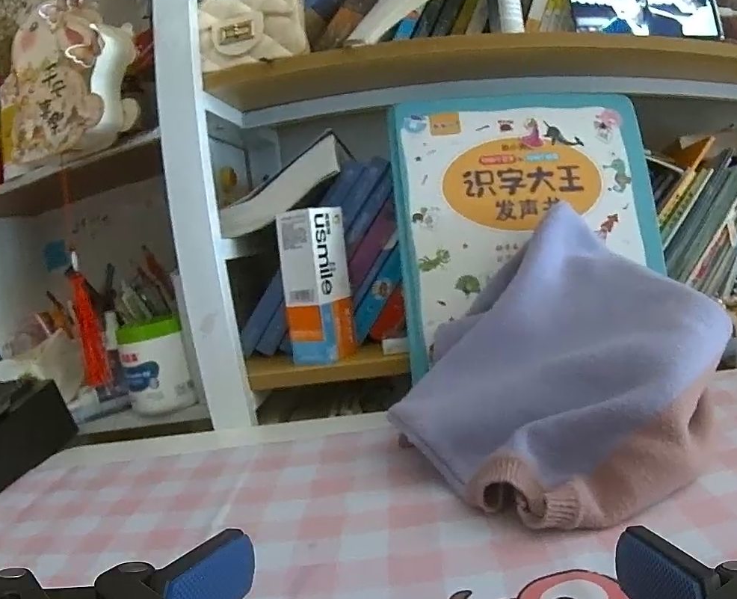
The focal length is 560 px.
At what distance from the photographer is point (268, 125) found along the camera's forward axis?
1.987 feet

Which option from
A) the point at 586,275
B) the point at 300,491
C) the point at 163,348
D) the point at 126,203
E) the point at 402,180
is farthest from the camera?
the point at 126,203

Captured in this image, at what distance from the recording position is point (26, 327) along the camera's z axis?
2.290 feet

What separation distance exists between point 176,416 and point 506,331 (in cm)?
36.4

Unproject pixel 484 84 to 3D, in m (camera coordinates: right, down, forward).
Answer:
(0.109, -0.218, 0.524)

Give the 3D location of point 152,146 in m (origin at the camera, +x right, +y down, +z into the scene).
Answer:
(-0.235, -0.171, 0.561)

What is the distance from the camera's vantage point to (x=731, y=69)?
47.1cm

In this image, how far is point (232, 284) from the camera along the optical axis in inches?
21.19

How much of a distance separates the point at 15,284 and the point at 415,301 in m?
0.62

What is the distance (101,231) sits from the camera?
0.80 meters

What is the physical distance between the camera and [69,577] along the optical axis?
0.866ft

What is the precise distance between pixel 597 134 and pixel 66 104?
0.51 metres

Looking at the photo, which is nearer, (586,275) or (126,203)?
(586,275)

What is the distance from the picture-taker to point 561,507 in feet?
0.79

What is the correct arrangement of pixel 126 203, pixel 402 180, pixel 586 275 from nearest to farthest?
pixel 586 275, pixel 402 180, pixel 126 203

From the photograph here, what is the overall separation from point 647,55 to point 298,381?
0.46 meters

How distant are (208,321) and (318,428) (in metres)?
0.14

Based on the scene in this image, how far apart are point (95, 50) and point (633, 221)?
530mm

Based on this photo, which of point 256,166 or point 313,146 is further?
point 256,166

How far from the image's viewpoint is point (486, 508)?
27.2 centimetres

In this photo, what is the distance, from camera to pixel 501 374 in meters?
0.35

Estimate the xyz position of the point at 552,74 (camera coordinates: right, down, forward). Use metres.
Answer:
(0.176, -0.235, 0.515)
